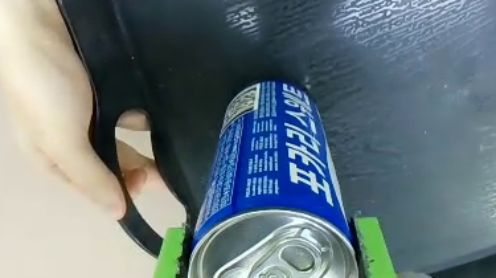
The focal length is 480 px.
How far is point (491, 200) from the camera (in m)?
0.293
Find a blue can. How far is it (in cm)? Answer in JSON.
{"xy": [273, 264], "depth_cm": 13.0}
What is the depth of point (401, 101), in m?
0.269
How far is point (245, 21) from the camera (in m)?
0.258
